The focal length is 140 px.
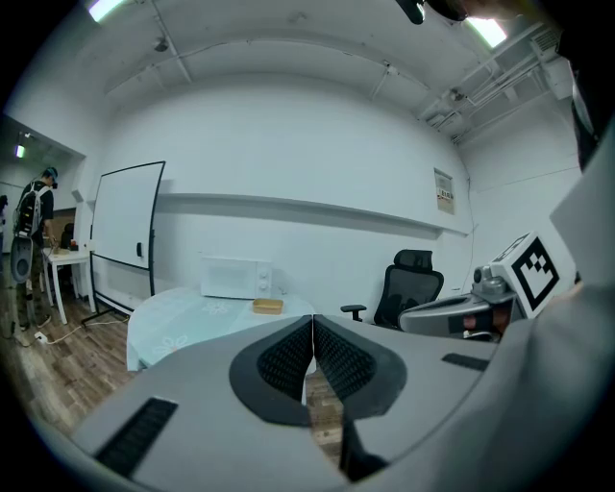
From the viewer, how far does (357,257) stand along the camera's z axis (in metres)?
1.332

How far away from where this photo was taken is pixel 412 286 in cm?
97.2

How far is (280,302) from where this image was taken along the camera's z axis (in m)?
0.794

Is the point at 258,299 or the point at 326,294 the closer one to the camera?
the point at 258,299

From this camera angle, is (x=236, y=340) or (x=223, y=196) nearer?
(x=236, y=340)

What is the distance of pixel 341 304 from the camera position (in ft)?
4.293

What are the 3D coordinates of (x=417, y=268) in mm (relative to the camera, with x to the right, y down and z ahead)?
(860, 184, 984)

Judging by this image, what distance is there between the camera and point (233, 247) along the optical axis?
1.171 metres

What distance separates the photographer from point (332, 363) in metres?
0.077

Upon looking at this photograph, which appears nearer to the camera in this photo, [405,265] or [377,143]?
[405,265]

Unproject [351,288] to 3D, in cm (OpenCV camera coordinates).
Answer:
(40.5, 41.5, 132.2)

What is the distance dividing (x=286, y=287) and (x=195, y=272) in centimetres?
85.6

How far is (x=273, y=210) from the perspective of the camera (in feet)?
4.004

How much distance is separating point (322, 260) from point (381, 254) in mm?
614

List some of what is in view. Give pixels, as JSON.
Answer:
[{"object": "container", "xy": [267, 307]}]

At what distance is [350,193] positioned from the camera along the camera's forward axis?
1161 millimetres

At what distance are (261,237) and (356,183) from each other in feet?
3.121

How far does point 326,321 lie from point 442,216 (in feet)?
6.748
